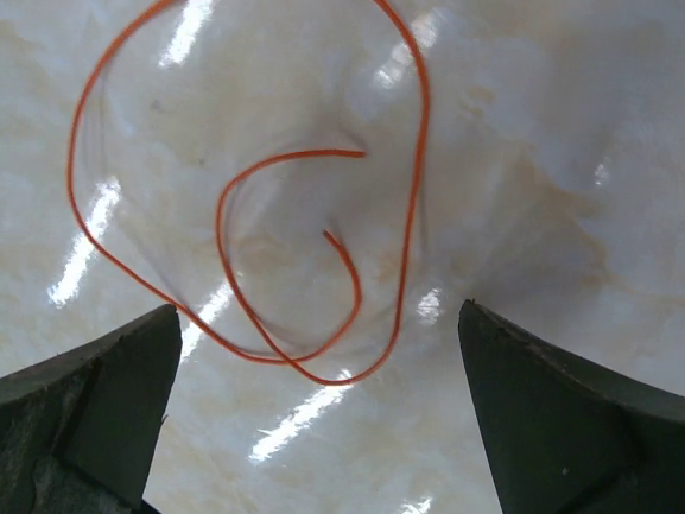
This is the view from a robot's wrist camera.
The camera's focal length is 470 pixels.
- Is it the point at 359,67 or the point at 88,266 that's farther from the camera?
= point at 88,266
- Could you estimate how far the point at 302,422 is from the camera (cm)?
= 19.7
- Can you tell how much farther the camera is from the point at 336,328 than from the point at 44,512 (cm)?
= 9.5
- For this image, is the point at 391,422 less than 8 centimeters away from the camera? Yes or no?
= no
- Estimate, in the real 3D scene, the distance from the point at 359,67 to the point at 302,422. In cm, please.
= 14.2
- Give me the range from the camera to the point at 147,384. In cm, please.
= 11.9
